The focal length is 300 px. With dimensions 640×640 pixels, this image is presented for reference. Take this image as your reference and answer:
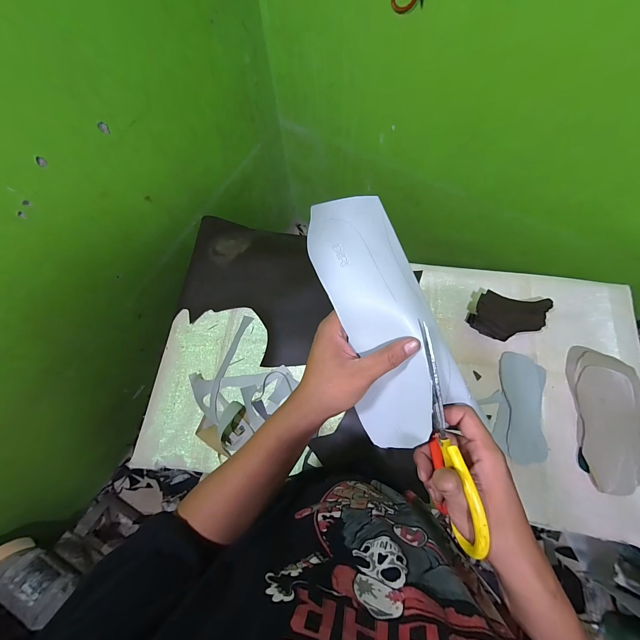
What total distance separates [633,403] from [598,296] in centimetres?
27.2

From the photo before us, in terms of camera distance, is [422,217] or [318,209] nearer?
[318,209]

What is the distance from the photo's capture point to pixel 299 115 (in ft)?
3.628

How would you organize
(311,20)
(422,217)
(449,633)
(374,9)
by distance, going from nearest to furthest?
(449,633) → (374,9) → (311,20) → (422,217)

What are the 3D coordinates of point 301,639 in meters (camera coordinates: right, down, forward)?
(-0.012, 0.207, 0.193)

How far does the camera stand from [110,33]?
1.876 feet

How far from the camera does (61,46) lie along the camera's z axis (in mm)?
523

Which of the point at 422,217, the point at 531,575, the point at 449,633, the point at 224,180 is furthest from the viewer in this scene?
the point at 422,217

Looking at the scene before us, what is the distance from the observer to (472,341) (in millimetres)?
760

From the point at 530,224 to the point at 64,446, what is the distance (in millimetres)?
1740

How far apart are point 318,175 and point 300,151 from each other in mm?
126

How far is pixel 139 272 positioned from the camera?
919 mm

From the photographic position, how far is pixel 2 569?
2.724 feet

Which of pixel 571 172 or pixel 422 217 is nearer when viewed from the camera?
pixel 571 172

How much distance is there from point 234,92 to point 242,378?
854 millimetres

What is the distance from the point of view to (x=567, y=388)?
703 millimetres

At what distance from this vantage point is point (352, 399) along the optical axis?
0.285 m

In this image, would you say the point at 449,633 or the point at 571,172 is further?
the point at 571,172

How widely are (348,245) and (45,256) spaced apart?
767 mm

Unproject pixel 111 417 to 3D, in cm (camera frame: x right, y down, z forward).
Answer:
(-79.6, 37.0, 113.8)

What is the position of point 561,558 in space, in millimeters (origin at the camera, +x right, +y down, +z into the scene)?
(937, 926, 1157)

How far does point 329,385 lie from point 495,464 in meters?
0.167

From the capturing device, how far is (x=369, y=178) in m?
1.160
